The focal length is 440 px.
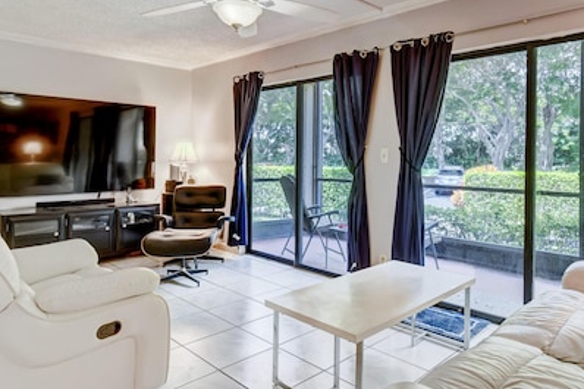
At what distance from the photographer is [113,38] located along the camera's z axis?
4.69 m

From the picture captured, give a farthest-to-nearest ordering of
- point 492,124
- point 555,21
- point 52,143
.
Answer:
point 52,143 → point 492,124 → point 555,21

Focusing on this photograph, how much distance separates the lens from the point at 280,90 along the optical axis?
499 centimetres

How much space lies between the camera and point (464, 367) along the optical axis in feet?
5.53

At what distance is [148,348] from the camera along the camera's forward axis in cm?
231

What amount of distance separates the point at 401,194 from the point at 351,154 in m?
0.66

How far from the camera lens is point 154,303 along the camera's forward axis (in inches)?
90.2

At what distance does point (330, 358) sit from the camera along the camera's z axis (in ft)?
9.16

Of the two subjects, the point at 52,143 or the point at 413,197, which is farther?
the point at 52,143

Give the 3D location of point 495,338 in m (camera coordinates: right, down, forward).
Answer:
(0.93, 0.65, 2.01)

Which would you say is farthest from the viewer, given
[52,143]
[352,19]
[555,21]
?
[52,143]

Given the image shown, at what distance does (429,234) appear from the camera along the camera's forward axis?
3.71 meters

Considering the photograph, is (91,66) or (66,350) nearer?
(66,350)

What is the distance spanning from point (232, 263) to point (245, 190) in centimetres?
90

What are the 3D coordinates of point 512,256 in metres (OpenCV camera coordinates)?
(1.64, 0.45, 3.20)

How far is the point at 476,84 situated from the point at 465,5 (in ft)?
1.99

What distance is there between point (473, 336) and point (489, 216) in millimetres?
899

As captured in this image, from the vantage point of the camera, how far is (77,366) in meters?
2.12

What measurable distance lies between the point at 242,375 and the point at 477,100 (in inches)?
101

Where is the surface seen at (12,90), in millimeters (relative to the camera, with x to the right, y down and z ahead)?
(-2924, -1110, 4706)

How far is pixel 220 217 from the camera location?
4.96 metres

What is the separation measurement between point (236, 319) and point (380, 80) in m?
2.30

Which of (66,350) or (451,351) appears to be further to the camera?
(451,351)
